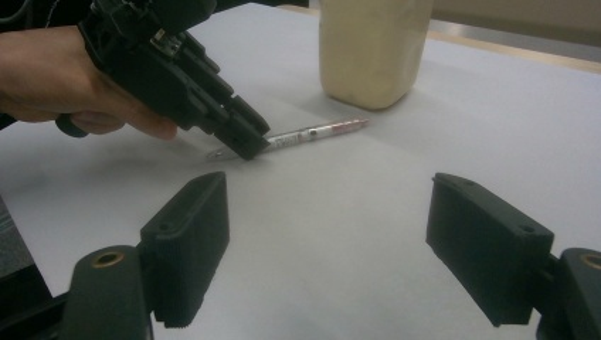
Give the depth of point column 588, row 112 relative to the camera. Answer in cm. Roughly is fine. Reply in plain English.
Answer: The camera is 29 cm from point column 588, row 112.
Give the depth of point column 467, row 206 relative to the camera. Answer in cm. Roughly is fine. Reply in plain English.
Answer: The camera is 8 cm from point column 467, row 206.
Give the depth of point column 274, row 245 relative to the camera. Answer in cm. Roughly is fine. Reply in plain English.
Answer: The camera is 19 cm from point column 274, row 245.
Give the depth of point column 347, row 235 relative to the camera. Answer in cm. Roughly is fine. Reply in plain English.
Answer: The camera is 20 cm from point column 347, row 235.
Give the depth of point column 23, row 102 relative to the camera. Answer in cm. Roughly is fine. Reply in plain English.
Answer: The camera is 20 cm from point column 23, row 102.
